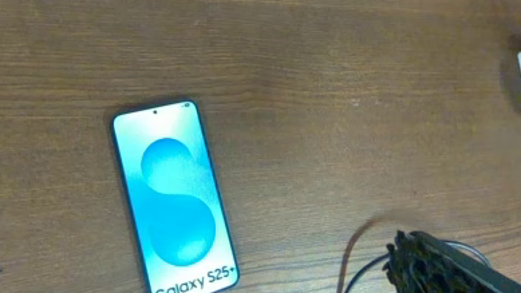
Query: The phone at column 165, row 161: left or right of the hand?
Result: Left
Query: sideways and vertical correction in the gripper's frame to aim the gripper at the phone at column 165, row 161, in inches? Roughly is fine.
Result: Left 1 inch; down 5 inches
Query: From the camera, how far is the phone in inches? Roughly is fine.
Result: 14 inches
